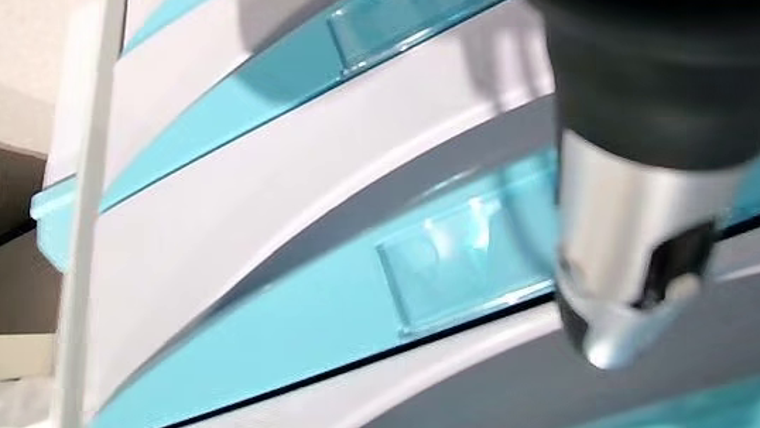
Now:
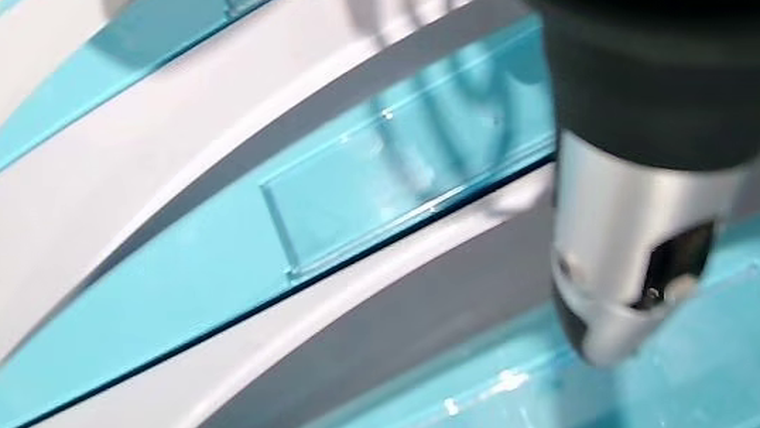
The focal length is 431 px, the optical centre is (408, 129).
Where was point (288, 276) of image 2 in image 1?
[400, 334]
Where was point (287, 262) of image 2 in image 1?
[399, 320]
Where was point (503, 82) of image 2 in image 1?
hidden
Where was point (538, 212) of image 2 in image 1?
hidden
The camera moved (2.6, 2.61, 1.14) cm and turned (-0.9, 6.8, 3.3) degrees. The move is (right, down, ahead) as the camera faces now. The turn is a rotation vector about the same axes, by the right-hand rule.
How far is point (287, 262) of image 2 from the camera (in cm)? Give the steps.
Same point in image 1: (399, 320)
Lens distortion: small
Without the rotation = (399, 320) rotated by (0.9, -6.8, -3.3) degrees = (359, 315)
Disparity in x = 359 − 287 = 72 px
Pixels from centre = 359 − 408 = -49 px
Depth = (focal length × move right − pixels from centre × move ahead) ÷ disparity = (431 × 2.6 − (-49) × 1.14) ÷ 72 = (1120.6 − (-55.86)) ÷ 72 = 1176.46 ÷ 72 = 16.3 cm
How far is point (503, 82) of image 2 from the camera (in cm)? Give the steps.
Same point in image 1: hidden, so can't triangulate
Depth by eye ≈ 16.1 cm
